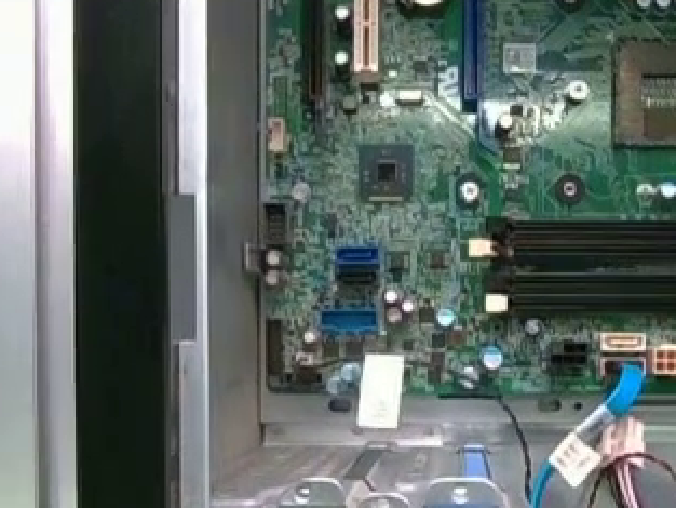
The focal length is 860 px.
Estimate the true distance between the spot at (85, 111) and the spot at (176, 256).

Somewhere around 0.035m.

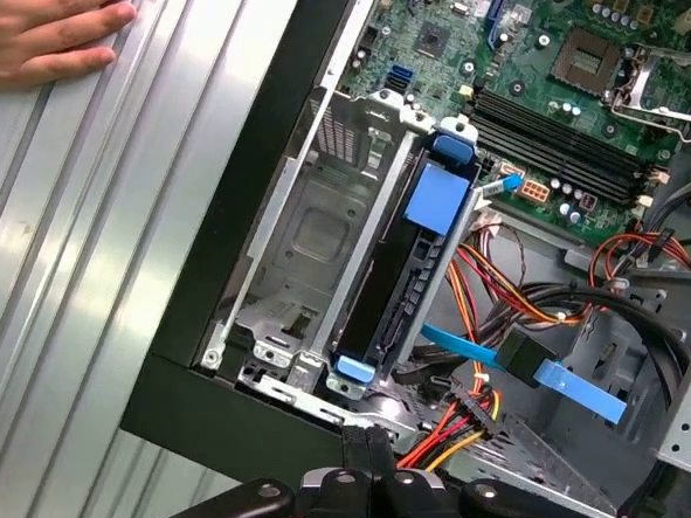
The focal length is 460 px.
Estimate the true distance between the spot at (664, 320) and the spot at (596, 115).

Somewhere around 0.157m.

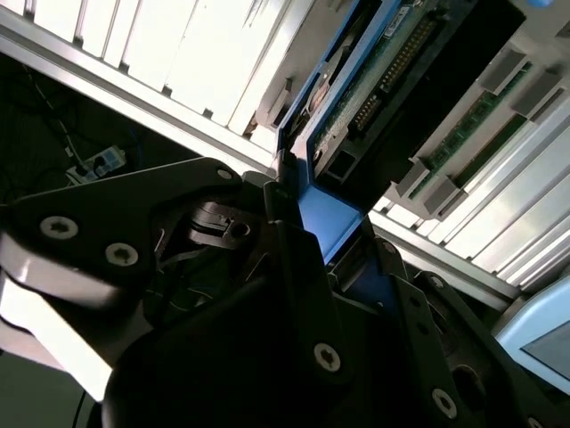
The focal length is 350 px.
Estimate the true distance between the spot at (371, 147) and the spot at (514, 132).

Somewhere around 0.248m.

